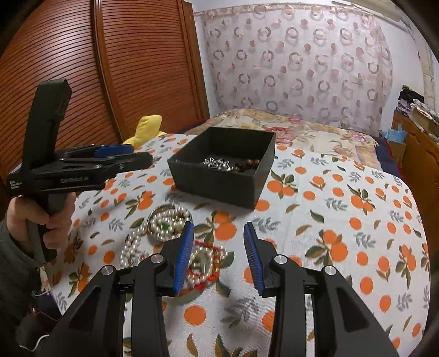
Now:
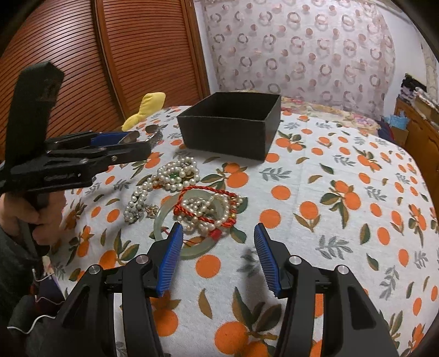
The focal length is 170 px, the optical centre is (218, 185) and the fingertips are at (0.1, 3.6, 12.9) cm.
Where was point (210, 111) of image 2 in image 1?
[204, 148]
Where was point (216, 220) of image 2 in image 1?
[201, 275]
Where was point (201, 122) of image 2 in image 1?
[192, 169]
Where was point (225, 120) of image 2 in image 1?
[216, 171]
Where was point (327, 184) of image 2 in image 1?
[315, 235]
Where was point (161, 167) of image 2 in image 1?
[153, 213]
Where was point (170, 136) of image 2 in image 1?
[163, 172]
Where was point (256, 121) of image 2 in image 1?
[247, 175]
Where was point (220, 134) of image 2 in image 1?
[210, 183]
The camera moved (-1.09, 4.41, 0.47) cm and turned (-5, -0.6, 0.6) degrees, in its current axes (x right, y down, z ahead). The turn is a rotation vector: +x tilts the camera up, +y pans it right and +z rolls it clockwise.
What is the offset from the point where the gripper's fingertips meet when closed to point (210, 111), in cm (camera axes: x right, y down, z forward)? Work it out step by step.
Match in image 1: (204, 148)
Lens distortion: too large to triangulate
Estimated depth ≈ 29.2 cm
Right of the camera ≈ -1.6 cm
Down from the camera ≈ -13.6 cm
From the fingertips = (right, down, depth) - fingertips = (-1.6, -13.6, 29.2) - (0.1, 3.6, 12.9) = (-1.7, -17.2, 16.3) cm
Between the fingers? no
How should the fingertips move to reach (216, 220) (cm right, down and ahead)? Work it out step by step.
Match in image 1: (201, 275)
Lens distortion: too large to triangulate
Estimated depth ≈ 14.3 cm
Right of the camera = (x - centre x) × depth / focal length = (216 - 218) × 14.3 / 170 = -0.2 cm
Down from the camera = (y - centre y) × depth / focal length = (220 - 185) × 14.3 / 170 = 2.9 cm
From the fingertips = (right, down, depth) - fingertips = (-0.2, 2.9, 14.3) - (0.1, 3.6, 12.9) = (-0.3, -0.7, 1.4) cm
Between the fingers? no
